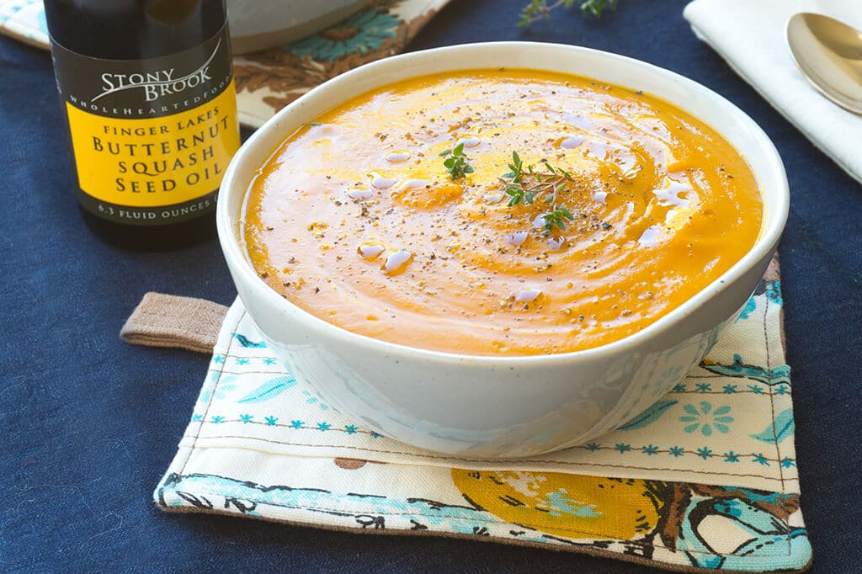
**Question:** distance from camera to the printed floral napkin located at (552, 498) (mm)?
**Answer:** Looks like 420 millimetres.

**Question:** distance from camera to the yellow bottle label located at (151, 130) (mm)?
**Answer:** Looks like 494 millimetres.

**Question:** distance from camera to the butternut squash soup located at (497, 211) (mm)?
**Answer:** Looks like 443 millimetres.

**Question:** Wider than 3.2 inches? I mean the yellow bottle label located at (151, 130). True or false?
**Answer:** False.

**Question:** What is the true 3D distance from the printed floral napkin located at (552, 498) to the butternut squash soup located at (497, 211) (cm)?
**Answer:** About 8.2 centimetres.

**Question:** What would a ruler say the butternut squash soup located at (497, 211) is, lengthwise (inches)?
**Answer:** around 5.7 inches

